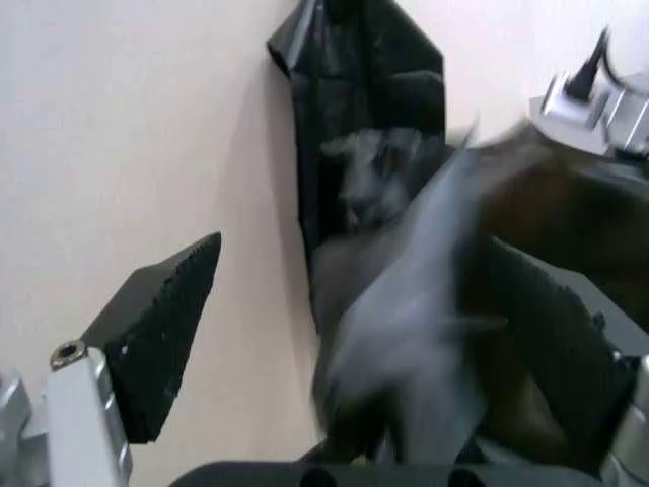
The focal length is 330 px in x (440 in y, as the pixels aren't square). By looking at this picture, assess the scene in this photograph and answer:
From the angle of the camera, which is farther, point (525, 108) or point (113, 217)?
point (525, 108)

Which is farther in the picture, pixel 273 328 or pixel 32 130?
pixel 273 328

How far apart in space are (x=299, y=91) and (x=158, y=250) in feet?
0.655

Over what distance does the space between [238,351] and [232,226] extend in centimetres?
11.6

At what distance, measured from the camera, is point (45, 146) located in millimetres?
287

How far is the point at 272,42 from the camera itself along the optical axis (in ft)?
1.276

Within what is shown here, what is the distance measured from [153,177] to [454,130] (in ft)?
1.785

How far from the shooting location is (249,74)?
0.395 metres

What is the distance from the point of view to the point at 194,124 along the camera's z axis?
0.362 metres

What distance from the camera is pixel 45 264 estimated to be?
0.292 meters

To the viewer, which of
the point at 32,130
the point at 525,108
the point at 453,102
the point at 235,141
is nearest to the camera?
the point at 32,130

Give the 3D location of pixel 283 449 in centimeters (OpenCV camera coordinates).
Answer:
(-5.4, 21.1, 45.3)

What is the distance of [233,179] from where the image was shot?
0.392 m

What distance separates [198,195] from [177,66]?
0.104 meters

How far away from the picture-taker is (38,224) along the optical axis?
0.288m

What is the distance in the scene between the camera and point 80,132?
0.991 feet

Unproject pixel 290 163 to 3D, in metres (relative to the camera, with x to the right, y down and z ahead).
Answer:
(-0.043, -0.083, 0.439)

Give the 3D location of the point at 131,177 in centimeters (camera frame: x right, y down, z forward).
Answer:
(-19.3, -5.2, 32.8)

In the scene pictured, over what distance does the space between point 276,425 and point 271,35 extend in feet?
1.254

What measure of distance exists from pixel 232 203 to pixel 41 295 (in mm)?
191

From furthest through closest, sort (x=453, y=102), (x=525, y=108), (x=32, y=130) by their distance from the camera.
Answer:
(x=525, y=108) → (x=453, y=102) → (x=32, y=130)

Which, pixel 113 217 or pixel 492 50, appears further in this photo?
pixel 492 50

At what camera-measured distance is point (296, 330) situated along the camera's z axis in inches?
18.17
